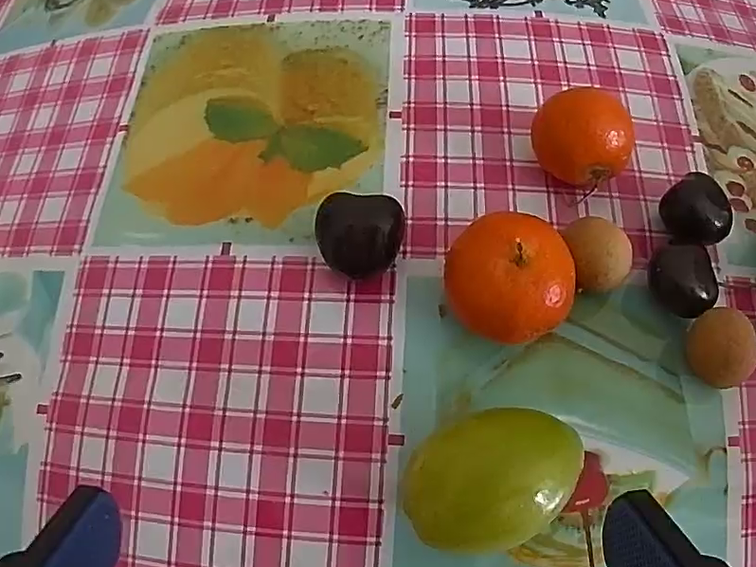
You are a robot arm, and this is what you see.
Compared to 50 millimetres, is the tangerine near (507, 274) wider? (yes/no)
No.
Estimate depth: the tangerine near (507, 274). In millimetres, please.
158 millimetres.
